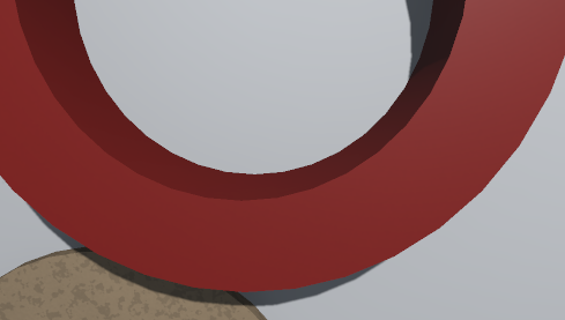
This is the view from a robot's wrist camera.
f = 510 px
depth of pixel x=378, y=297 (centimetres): 12.0
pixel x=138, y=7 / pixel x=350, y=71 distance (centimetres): 4.8
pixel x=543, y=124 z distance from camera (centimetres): 11.2
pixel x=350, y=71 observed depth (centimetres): 11.2
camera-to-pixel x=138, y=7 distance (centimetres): 11.2
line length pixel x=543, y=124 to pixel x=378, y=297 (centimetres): 5.3
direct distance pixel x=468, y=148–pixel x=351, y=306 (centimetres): 5.2
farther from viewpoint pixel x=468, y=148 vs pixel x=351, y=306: pixel x=351, y=306
